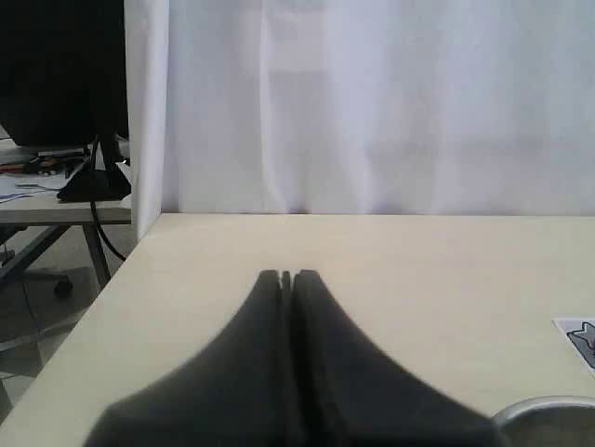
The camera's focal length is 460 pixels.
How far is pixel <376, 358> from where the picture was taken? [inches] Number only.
3.0
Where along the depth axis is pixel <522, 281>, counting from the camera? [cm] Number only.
52.9
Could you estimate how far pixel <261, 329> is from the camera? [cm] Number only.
8.4
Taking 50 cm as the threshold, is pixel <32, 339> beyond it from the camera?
yes
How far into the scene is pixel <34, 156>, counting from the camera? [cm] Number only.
103.3
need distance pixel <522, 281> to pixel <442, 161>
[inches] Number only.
8.1
